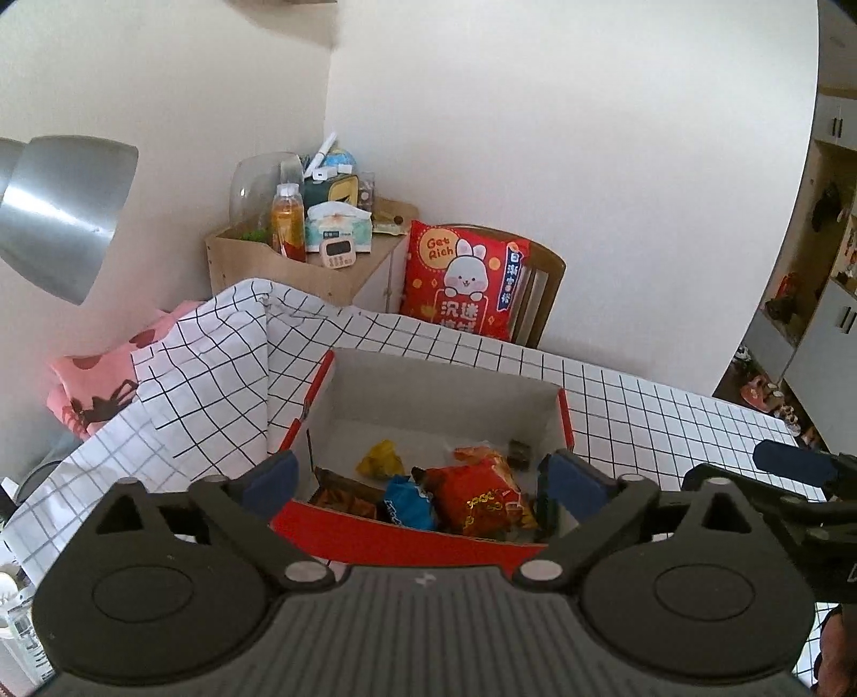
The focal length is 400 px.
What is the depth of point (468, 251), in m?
1.105
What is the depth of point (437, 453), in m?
0.480
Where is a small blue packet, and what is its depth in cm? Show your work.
Location: (408, 504)
Edges: (384, 496), (432, 507)
Apparent size = √((432 − 384)² + (507 − 496)²) = 49 px
True size ≈ 4.5 cm
Distance = focal length × true size ÷ apparent size = 400 × 4.5 ÷ 49 = 36.7 cm
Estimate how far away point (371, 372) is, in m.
0.467
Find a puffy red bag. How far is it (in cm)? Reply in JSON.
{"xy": [462, 276], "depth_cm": 111.7}
